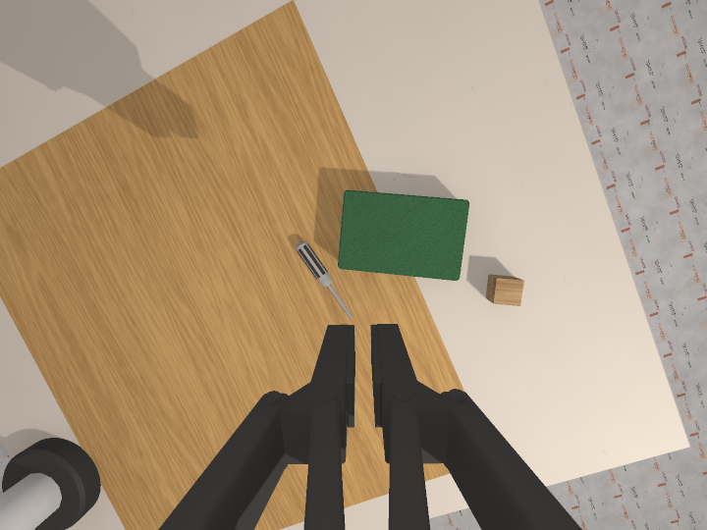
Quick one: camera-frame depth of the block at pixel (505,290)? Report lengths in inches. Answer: 10.0 inches.
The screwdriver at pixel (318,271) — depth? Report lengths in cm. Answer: 27.6 centimetres.
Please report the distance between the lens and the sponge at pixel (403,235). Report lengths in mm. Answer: 252 millimetres.
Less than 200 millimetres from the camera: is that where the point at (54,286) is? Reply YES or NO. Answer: NO.
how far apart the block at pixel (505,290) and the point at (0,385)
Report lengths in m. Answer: 0.498 metres.
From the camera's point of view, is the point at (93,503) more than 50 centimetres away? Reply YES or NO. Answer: NO.
